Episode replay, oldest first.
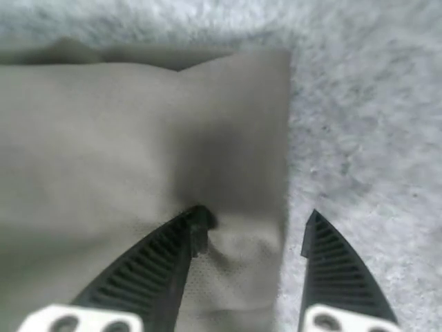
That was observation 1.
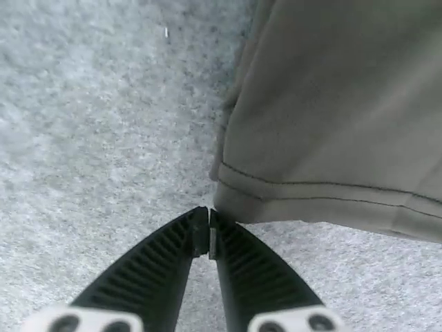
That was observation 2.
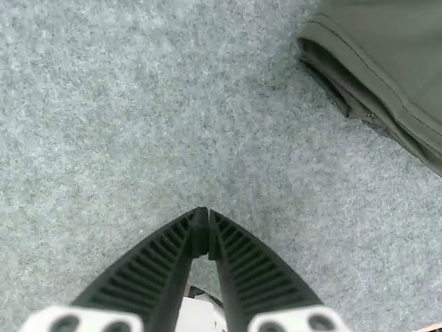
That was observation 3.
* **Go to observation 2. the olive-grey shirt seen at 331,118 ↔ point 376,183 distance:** 47 mm
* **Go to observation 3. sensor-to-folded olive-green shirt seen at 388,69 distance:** 200 mm
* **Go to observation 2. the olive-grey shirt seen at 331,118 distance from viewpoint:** 124 mm
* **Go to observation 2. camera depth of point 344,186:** 150 mm
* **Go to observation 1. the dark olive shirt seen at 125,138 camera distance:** 116 mm
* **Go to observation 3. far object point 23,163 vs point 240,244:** point 23,163
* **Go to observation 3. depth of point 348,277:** 243 mm
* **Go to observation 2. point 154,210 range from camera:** 176 mm
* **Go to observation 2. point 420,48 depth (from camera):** 110 mm
